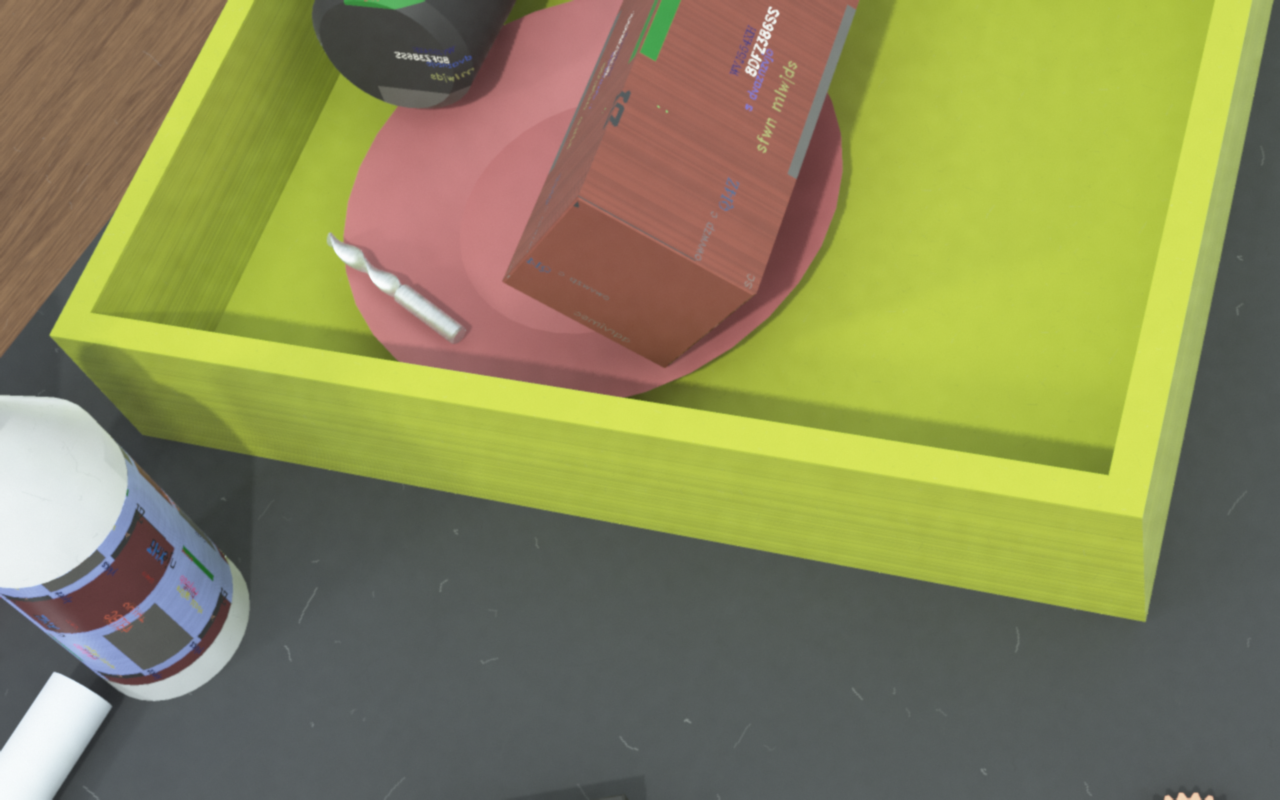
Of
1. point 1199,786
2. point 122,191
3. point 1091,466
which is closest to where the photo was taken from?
point 1199,786

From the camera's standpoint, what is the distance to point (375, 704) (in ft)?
2.162

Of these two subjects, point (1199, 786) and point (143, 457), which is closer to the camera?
point (1199, 786)

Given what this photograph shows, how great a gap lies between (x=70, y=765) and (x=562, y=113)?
32.5 centimetres

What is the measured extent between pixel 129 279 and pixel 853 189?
0.283 meters

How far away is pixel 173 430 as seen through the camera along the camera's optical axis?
733 mm

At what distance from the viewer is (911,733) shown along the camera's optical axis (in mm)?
605

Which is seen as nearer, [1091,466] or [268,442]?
[1091,466]

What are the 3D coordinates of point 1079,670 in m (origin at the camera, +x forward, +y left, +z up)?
(0.603, -0.144, -0.089)

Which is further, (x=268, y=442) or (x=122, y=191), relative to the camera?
(x=122, y=191)

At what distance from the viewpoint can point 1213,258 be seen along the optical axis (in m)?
0.642

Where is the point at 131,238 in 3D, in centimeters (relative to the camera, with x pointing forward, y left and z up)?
(70.4, 19.5, 6.2)

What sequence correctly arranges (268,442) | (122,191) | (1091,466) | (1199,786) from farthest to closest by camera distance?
(122,191) → (268,442) → (1091,466) → (1199,786)

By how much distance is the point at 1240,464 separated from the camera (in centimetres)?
62.6

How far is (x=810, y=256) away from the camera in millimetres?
685

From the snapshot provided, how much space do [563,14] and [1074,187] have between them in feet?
0.755

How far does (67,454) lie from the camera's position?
58.9 cm

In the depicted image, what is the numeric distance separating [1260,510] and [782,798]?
187mm

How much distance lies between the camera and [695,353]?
0.677 metres

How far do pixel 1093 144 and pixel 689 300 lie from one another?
18.8cm

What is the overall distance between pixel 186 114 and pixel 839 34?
262mm

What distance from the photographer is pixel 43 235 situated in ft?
5.891

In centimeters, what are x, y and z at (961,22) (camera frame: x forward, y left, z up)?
(75.3, -13.1, 15.4)
